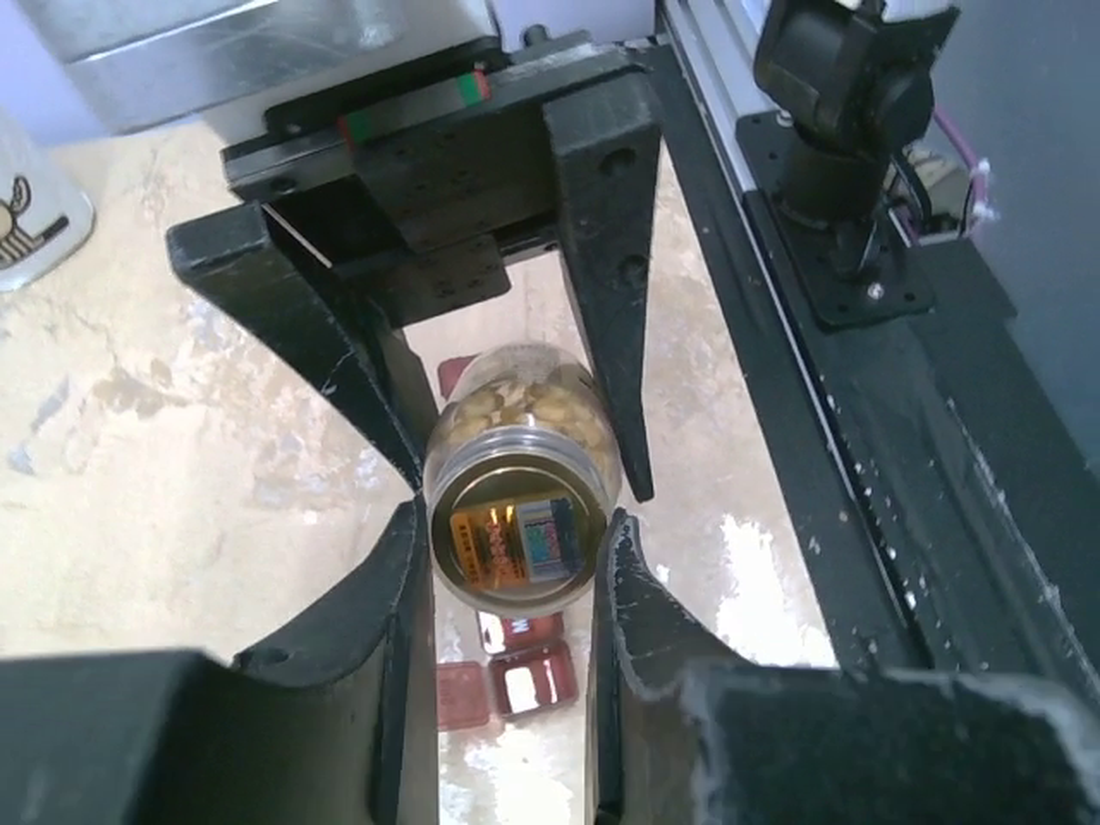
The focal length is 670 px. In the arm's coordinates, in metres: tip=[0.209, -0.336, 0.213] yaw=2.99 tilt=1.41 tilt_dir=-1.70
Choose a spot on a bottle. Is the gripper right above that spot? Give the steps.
Bottle: pixel (525, 468)
Spot straight below the gripper: (524, 528)
Gap right in the picture ≈ 0.003 m
Gap up in the picture ≈ 0.007 m
Picture right, in the arm's axes = (cos(yaw), sin(yaw)) = (cos(2.99), sin(2.99)) = (-0.989, 0.151)
Picture up, in the arm's axes = (-sin(yaw), cos(yaw)) = (-0.151, -0.989)
Move = gap right × picture right + gap up × picture up = 0.003 × (-0.989, 0.151) + 0.007 × (-0.151, -0.989) = (-0.004, -0.006) m
Goal = tip + move = (0.209, -0.336) + (-0.004, -0.006) = (0.205, -0.342) m
Length of the move = √((-0.004)² + (-0.006)²) = 0.007 m
Lined up (within 0.02 m)? 0.007 < 0.02, so yes
